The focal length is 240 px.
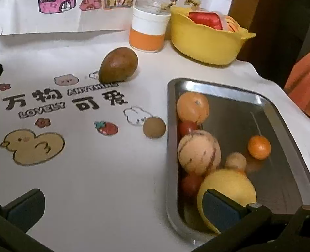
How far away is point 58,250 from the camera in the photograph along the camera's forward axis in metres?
0.165

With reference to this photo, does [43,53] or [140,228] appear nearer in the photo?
[140,228]

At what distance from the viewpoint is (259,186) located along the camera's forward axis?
0.906 ft

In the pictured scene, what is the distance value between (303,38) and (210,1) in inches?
13.24

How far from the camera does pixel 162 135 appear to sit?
0.313m

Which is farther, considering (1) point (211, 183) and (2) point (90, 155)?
(2) point (90, 155)

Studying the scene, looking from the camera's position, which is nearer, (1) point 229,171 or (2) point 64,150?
(1) point 229,171

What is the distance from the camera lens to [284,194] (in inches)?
10.63

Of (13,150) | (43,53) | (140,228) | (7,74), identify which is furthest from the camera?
(43,53)

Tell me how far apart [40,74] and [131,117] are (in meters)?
0.174

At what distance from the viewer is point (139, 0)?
49.8 centimetres

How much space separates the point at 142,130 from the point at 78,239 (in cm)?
16.6

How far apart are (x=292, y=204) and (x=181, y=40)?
0.408 meters

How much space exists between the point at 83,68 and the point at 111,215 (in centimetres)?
28.1

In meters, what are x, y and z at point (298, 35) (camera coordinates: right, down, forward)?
(0.489, -0.299, 0.669)

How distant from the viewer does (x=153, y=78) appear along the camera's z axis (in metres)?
0.438

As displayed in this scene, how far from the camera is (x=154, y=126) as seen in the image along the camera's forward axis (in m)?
0.298

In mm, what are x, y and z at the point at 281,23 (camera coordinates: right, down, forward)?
(438, -343, 696)

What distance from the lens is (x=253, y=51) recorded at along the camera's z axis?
26.84 inches

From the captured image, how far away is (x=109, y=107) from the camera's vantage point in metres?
0.333

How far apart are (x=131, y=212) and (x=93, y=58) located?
32.9cm

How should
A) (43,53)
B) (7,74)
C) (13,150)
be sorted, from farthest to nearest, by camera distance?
(43,53) → (7,74) → (13,150)

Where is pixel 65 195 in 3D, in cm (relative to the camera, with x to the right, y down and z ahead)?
(-8.1, 6.4, 20.8)
